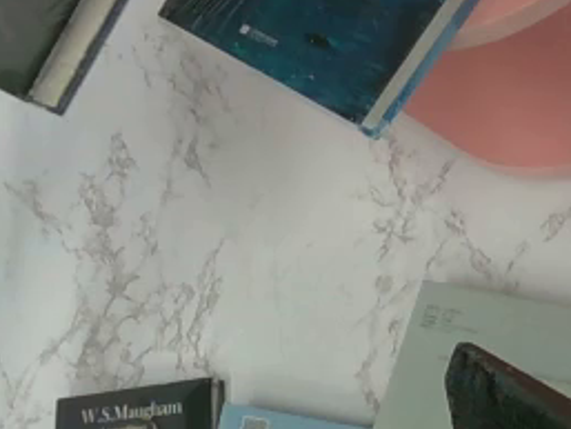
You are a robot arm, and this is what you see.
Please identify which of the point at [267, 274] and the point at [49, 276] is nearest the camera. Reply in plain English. Of the point at [267, 274] and the point at [49, 276], nearest the camera position is the point at [267, 274].
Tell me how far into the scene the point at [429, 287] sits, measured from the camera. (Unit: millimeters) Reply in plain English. Seen from the camera, the point at [429, 287] lies at a depth of 552 millimetres.
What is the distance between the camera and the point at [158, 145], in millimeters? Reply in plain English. Along the camera's viewing axis, the point at [158, 145] is 742 millimetres out.
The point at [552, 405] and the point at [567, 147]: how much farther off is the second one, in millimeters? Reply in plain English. Along the optical axis, the point at [567, 147] is offset behind the point at [552, 405] by 419 millimetres.
